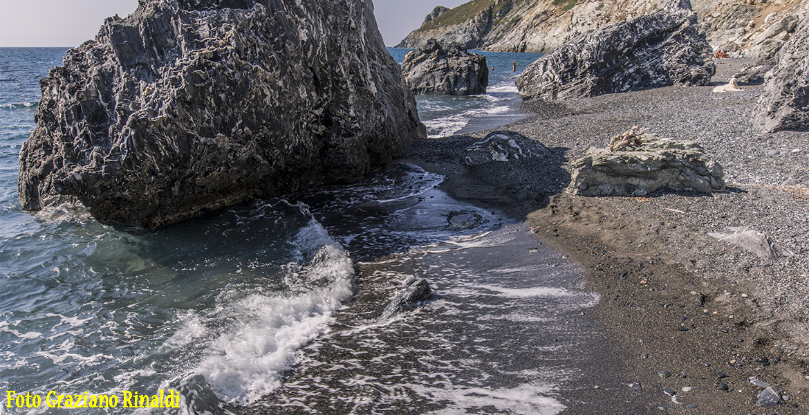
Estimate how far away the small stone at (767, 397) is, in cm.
467.8
